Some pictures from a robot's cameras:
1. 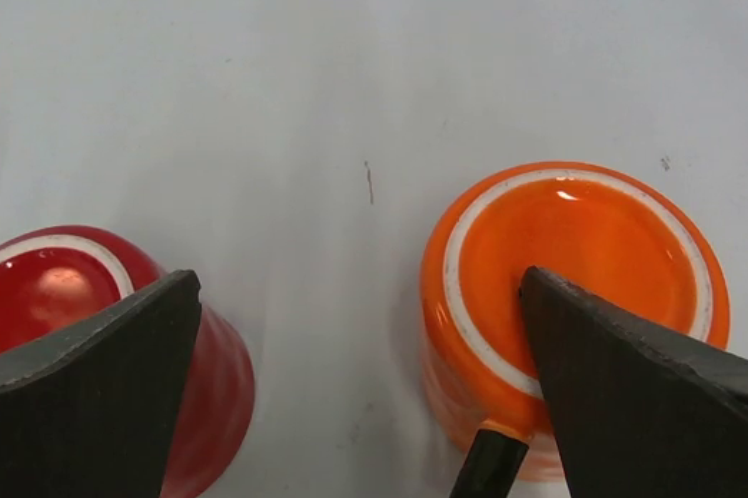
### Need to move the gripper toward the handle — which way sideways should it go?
Right.

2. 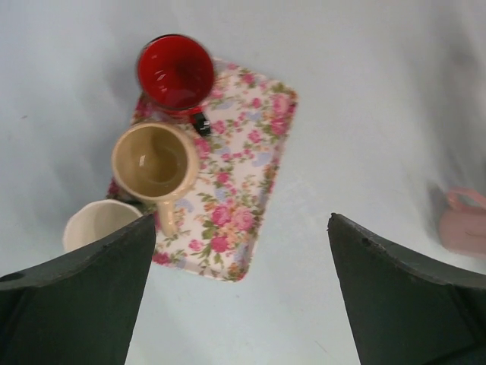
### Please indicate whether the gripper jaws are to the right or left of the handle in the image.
Right.

